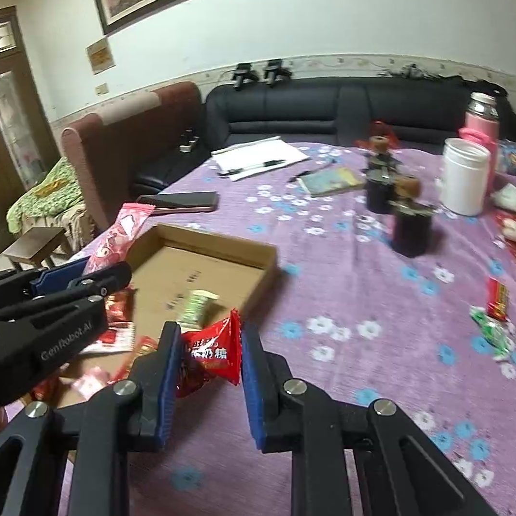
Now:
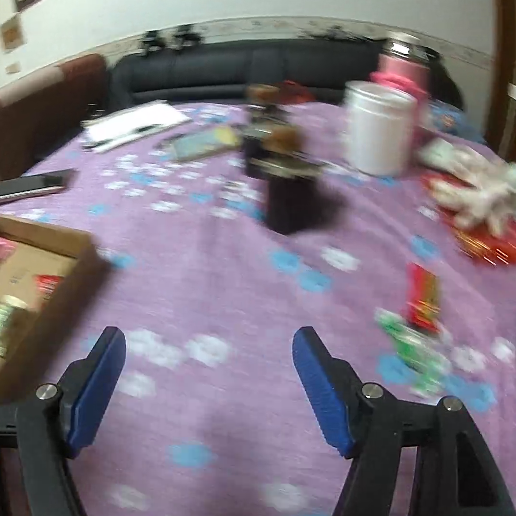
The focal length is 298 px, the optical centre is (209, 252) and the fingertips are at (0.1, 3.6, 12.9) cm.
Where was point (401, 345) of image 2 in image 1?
[484, 329]
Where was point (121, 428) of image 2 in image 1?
[317, 383]
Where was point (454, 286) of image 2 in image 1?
out of view
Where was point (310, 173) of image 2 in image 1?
[426, 213]
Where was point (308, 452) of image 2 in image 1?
[436, 391]
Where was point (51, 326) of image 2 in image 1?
[248, 314]
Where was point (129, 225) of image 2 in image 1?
[288, 242]
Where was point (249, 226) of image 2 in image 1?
[381, 248]
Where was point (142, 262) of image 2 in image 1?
[306, 270]
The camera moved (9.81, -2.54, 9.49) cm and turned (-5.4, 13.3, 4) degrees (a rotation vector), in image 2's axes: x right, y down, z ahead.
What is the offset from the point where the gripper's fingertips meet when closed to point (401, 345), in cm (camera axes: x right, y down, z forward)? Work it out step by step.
Same point in image 1: (484, 329)
Lens distortion: too large to triangulate
Estimated depth ≈ 16.8 cm
Right of the camera ≈ 13.3 cm
Down from the camera ≈ 6.5 cm
Offset = (right, down, depth) − fingertips = (13.3, 6.5, 16.8) − (0.1, 3.6, 12.9) = (13.2, 2.9, 3.9) cm
Between the fingers? no
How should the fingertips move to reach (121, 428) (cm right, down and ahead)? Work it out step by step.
Same point in image 1: (317, 383)
Lens distortion: too large to triangulate
Estimated depth ≈ 15.9 cm
Right of the camera ≈ -5.6 cm
Down from the camera ≈ 11.2 cm
Offset = (right, down, depth) − fingertips = (-5.6, 11.2, 15.9) − (0.1, 3.6, 12.9) = (-5.7, 7.6, 3.0) cm
Between the fingers? no
